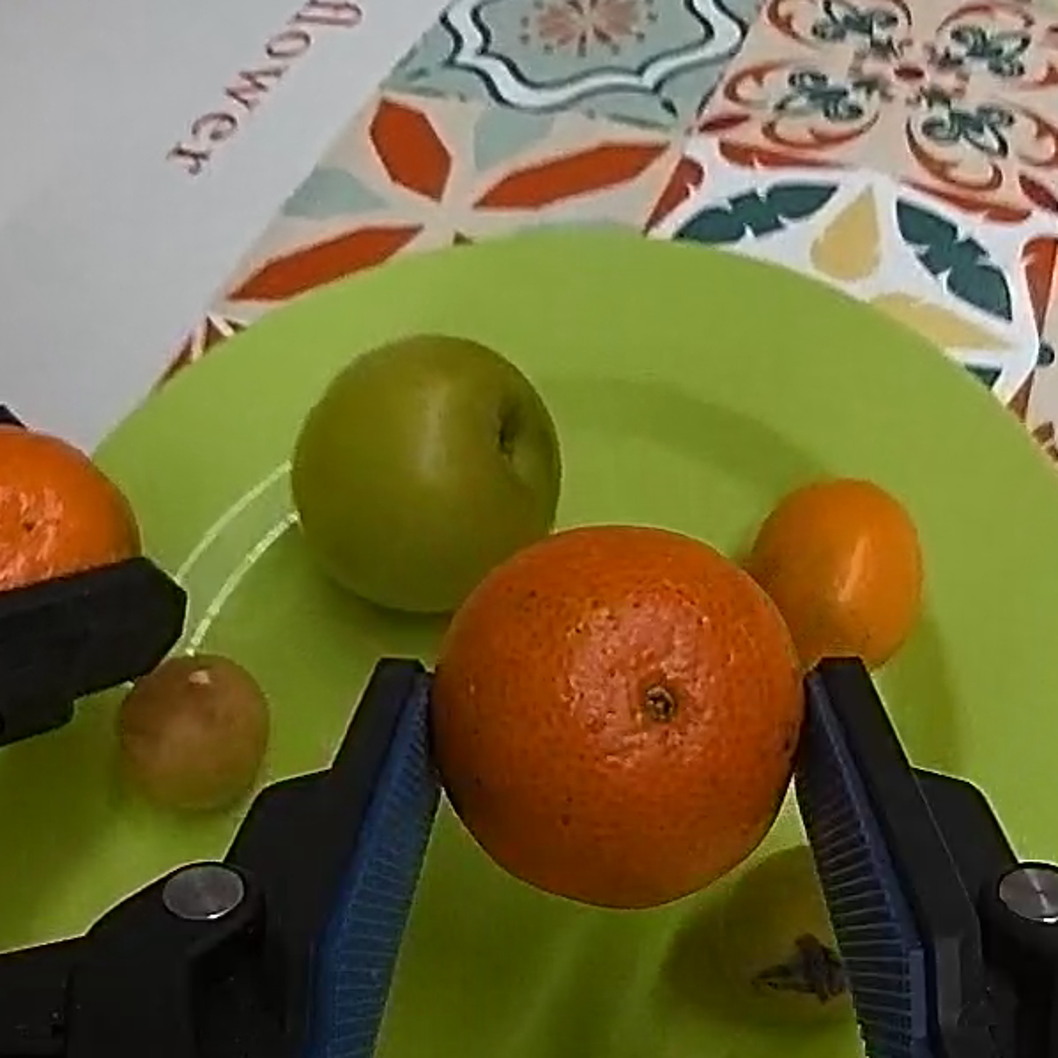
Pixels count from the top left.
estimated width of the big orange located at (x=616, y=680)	37 millimetres
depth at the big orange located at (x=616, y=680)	100 millimetres
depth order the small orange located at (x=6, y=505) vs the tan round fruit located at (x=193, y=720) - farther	the tan round fruit
